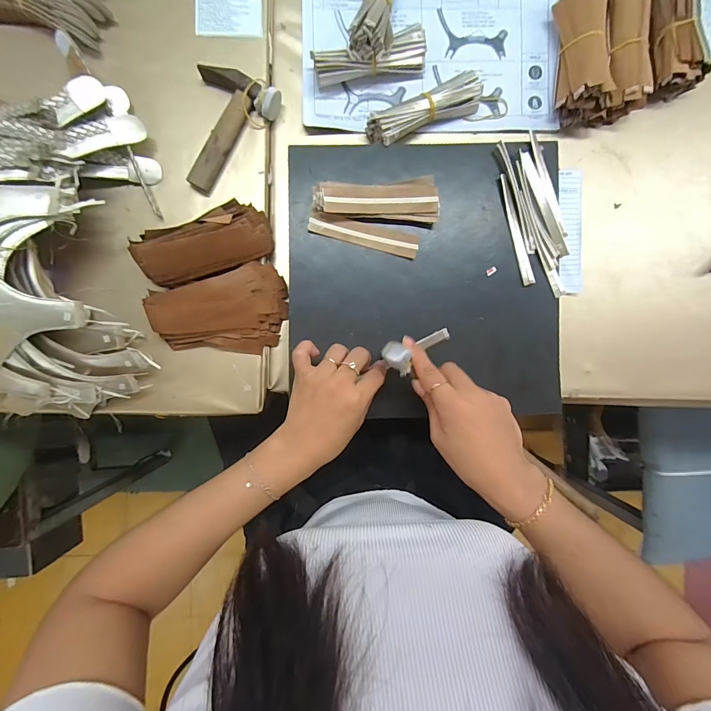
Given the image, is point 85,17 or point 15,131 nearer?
point 15,131

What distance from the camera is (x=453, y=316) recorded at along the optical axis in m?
0.40

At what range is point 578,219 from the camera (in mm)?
419

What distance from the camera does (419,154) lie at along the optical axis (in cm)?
39.7

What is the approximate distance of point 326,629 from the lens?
19.5 cm

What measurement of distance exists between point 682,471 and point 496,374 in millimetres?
547

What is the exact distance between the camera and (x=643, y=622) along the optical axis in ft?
0.94

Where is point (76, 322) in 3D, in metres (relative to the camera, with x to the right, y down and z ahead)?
(-0.274, -0.033, 0.354)

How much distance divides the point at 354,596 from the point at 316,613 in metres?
0.02

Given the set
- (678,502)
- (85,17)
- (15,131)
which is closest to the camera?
(15,131)

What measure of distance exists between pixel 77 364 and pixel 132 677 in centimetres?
27.7

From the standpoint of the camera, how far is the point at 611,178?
42.4 cm

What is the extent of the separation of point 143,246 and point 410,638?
39.0 cm

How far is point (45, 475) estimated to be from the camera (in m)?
0.68

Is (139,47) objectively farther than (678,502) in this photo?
No

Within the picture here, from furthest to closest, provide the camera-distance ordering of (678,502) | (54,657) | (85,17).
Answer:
1. (678,502)
2. (85,17)
3. (54,657)

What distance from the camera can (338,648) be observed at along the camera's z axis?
0.619 feet

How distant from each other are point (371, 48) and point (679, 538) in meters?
0.90

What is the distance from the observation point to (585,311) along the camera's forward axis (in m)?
0.43

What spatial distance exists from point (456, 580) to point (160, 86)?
557 millimetres

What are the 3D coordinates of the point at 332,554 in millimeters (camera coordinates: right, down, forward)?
(-15, 131, 238)

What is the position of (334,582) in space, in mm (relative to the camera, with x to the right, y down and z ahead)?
(-13, 137, 218)

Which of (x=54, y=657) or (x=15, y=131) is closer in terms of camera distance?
(x=54, y=657)
